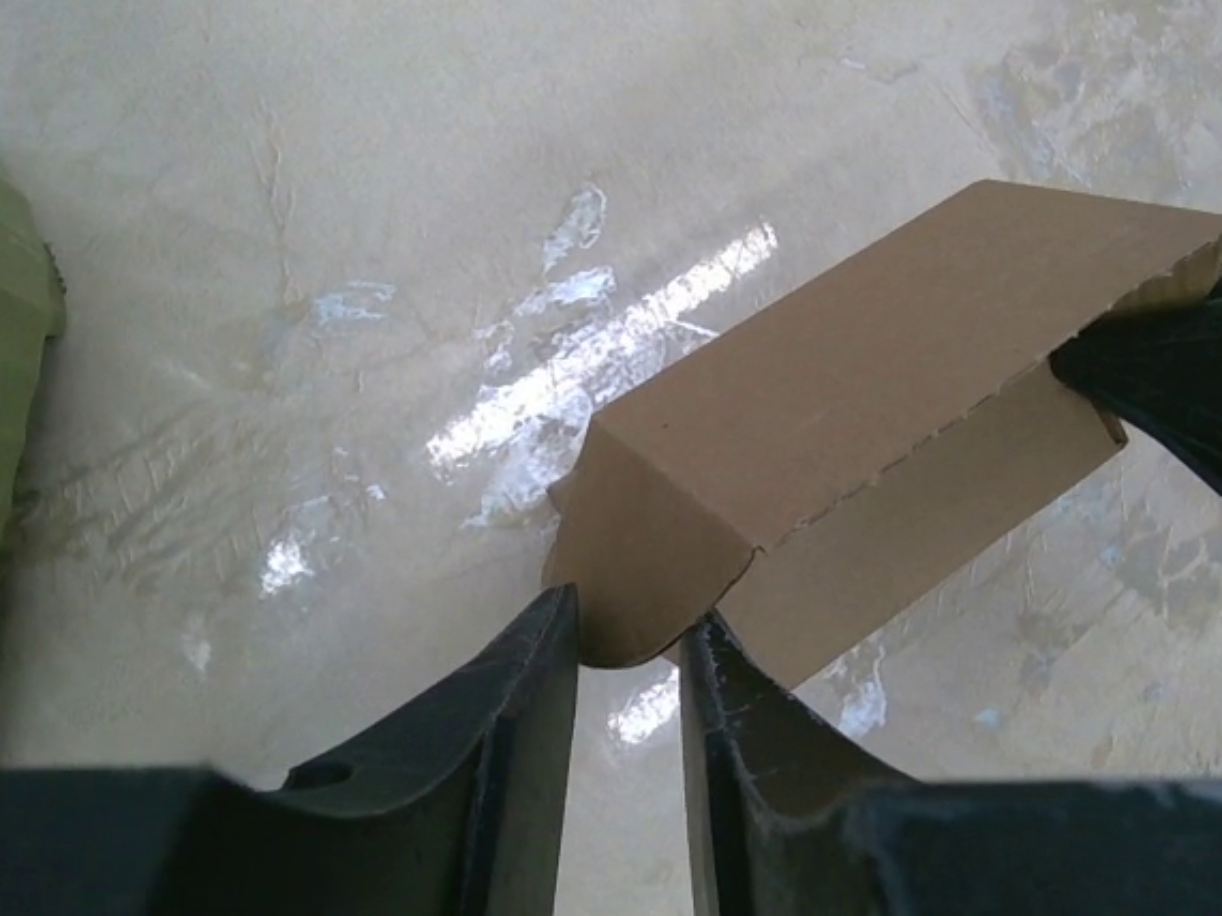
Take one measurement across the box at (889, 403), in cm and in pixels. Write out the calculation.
Actual size ≈ 7.0 cm
Endpoints: (813, 280), (980, 549)
Apparent size = √((980 − 813)² + (549 − 280)²) = 317 px
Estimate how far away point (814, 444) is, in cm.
13.1
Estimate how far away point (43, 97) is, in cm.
23.8
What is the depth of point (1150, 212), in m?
0.158
